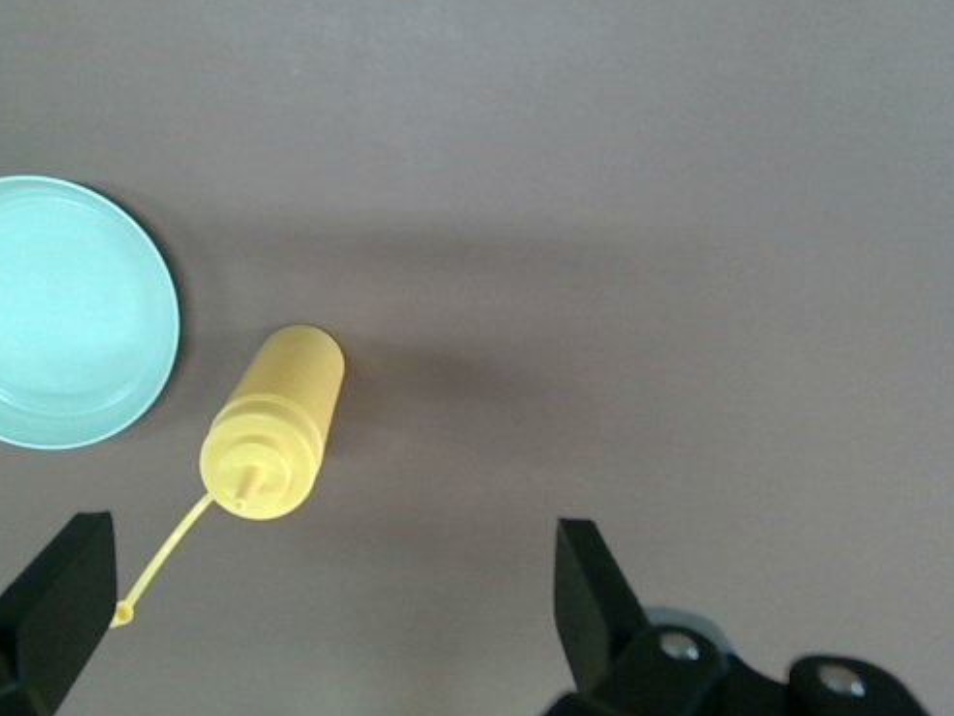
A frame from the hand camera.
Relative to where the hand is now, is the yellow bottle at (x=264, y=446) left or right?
left
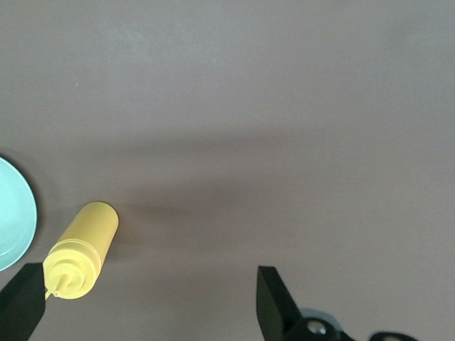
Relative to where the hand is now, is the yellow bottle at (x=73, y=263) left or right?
left
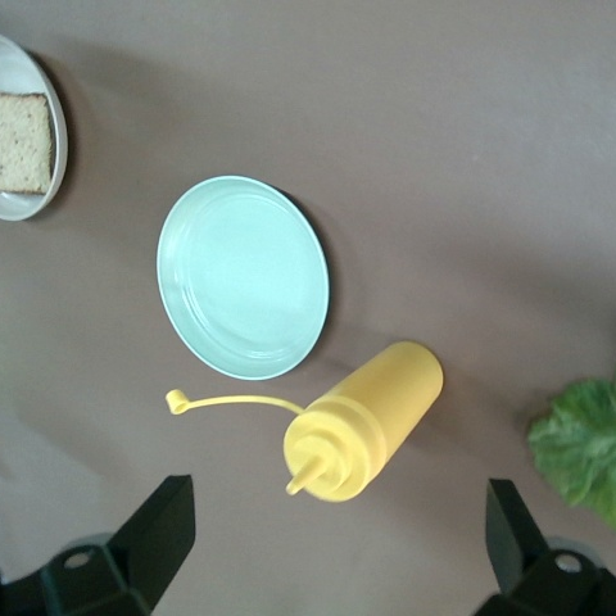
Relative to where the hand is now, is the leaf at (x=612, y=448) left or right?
right
